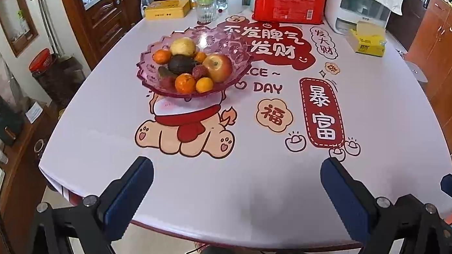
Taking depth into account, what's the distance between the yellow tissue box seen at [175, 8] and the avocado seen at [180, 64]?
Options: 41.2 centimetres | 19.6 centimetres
41.2 centimetres
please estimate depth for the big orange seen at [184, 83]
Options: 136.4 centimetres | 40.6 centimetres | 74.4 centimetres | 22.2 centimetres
40.6 centimetres
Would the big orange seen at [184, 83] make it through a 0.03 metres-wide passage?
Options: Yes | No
No
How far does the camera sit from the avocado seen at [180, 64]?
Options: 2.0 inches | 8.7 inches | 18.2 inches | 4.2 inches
18.2 inches
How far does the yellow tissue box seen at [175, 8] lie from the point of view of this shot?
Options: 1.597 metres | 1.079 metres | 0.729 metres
0.729 metres
